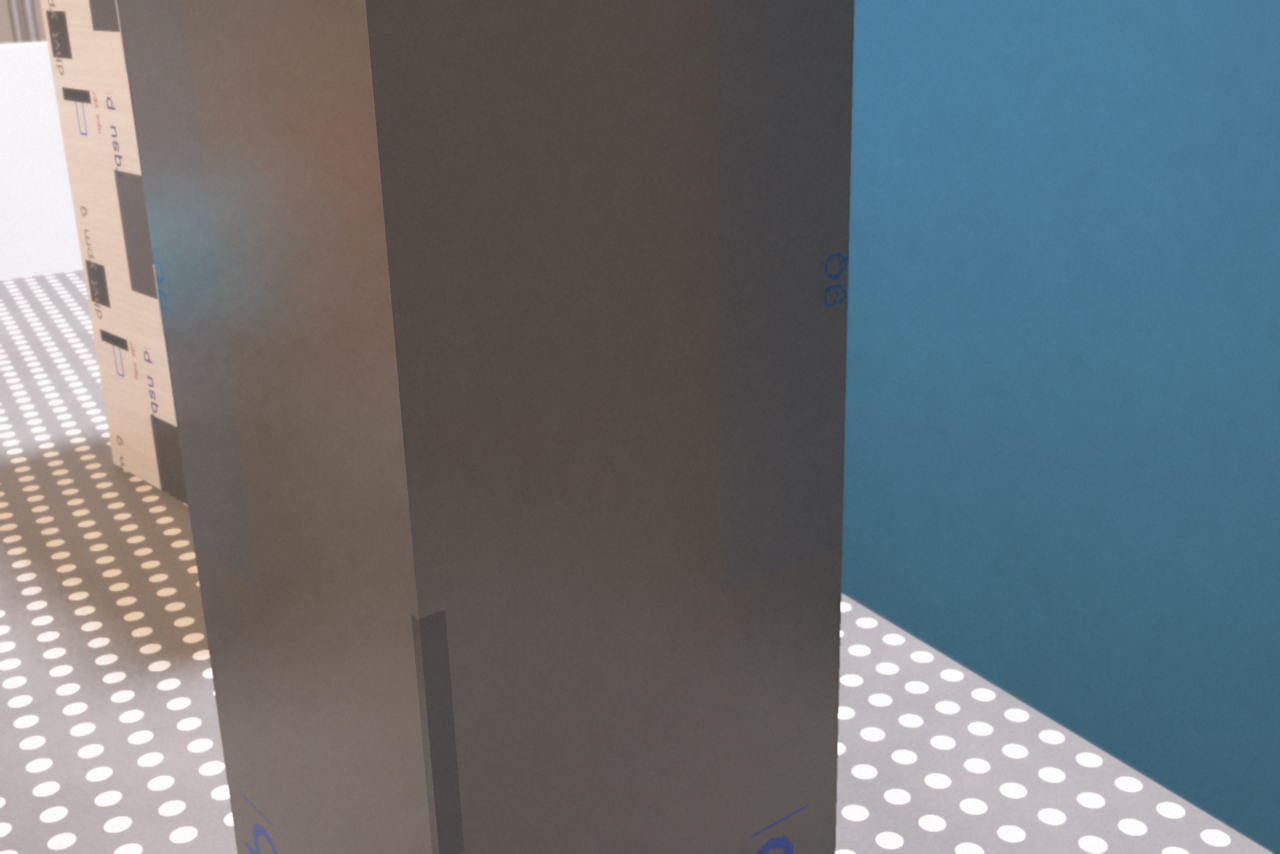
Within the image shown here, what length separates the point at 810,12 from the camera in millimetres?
180

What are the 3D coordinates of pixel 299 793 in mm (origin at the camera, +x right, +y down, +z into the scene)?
(-50, 54, 206)

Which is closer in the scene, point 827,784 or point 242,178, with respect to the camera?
point 242,178

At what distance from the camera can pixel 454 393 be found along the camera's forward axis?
0.158 meters

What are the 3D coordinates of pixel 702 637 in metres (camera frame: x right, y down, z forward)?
(0.009, 0.029, 0.195)

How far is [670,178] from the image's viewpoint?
0.562 ft

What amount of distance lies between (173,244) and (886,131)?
0.401 meters

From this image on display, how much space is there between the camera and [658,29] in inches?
6.48

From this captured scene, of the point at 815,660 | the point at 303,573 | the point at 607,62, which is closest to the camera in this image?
the point at 607,62

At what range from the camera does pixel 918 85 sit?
53.0cm

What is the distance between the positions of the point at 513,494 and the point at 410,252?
3.3cm

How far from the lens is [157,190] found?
0.639ft

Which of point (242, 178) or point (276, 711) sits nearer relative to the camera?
point (242, 178)

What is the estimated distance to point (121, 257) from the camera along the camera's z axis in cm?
43.0

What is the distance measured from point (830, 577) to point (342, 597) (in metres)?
0.073

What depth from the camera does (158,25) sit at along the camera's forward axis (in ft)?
0.596

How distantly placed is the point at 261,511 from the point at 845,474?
0.448 metres

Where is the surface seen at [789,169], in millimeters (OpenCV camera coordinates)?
(20, -34, 184)

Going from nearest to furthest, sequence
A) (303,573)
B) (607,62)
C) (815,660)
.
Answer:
1. (607,62)
2. (303,573)
3. (815,660)

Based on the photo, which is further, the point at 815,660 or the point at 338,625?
the point at 815,660

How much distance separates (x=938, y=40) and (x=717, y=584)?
14.75 inches

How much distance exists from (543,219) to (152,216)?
0.070 metres

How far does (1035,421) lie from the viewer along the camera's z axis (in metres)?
0.508
